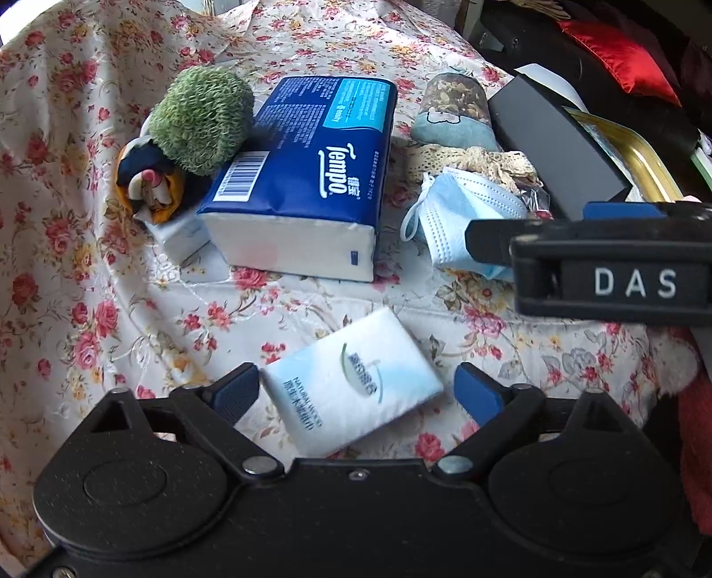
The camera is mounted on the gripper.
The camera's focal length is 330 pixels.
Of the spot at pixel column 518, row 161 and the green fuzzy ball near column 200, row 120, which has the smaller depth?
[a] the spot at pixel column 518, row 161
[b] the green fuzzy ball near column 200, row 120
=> b
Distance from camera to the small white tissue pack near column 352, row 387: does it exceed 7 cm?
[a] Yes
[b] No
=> a
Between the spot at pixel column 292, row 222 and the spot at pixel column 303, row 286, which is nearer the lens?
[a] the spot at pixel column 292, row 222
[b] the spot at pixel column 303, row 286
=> a
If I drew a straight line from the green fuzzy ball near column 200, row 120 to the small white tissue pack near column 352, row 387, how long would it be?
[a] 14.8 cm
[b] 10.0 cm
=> a
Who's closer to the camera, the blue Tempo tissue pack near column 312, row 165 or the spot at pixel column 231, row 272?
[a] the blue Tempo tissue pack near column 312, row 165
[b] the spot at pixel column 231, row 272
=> a
